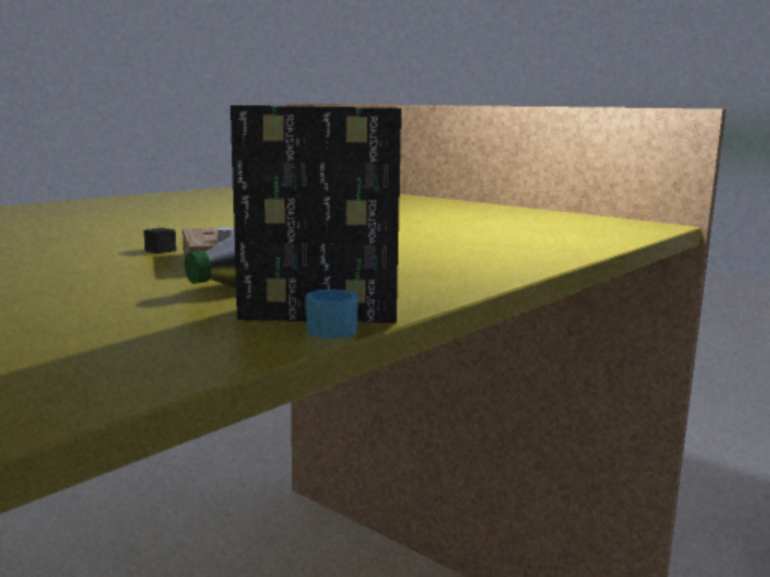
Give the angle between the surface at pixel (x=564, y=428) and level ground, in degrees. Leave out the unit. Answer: 90
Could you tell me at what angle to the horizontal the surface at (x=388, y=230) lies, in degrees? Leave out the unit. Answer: 90
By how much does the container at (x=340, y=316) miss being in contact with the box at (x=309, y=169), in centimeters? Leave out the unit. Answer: 0.5
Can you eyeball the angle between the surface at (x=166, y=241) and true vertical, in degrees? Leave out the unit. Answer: 0
